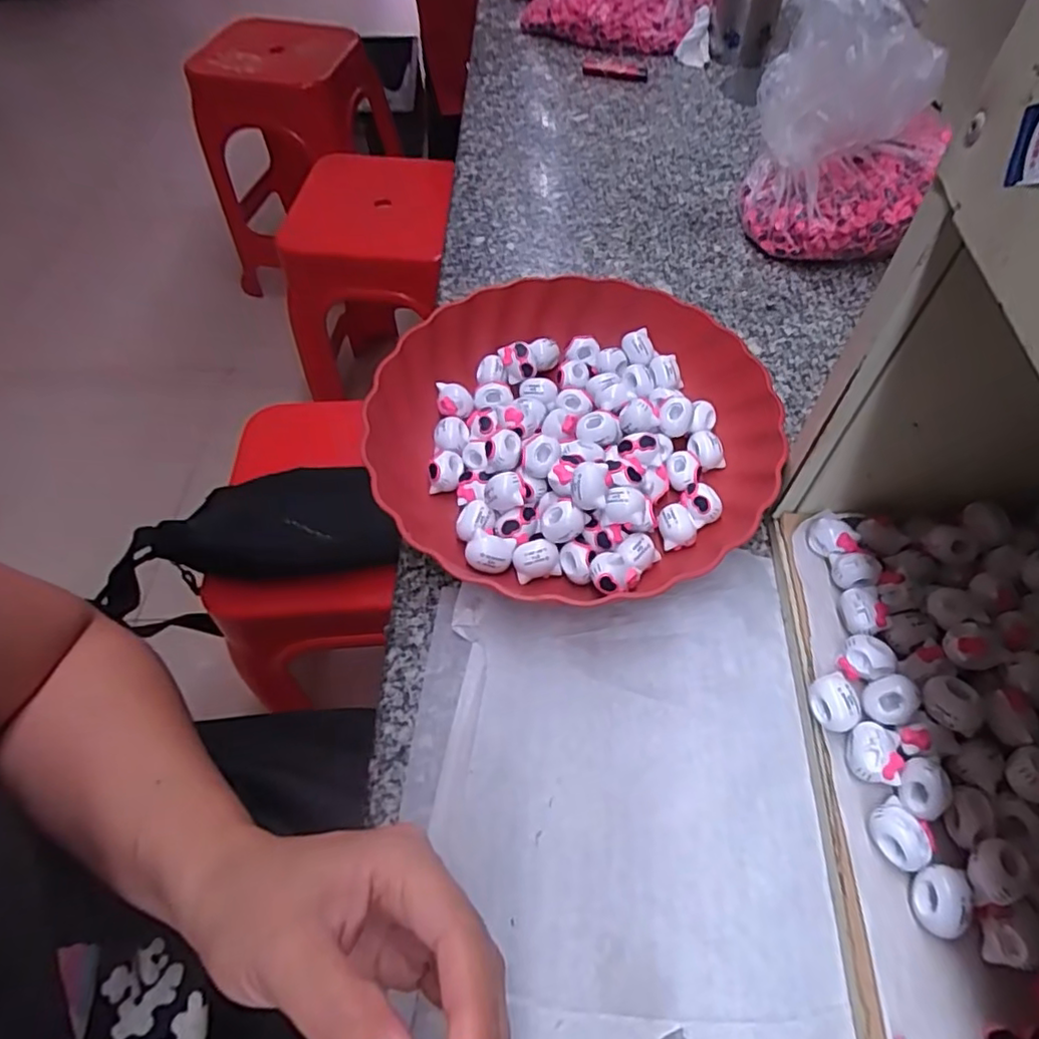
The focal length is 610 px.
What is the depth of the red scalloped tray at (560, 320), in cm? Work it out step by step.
Endpoints: (362, 445), (788, 445)
Actual size ≈ 26.8 cm
Apparent size = 788 - 362 = 426 px
Depth = focal length · actual size / apparent size = 610 · 26.8 / 426 = 38.4 cm
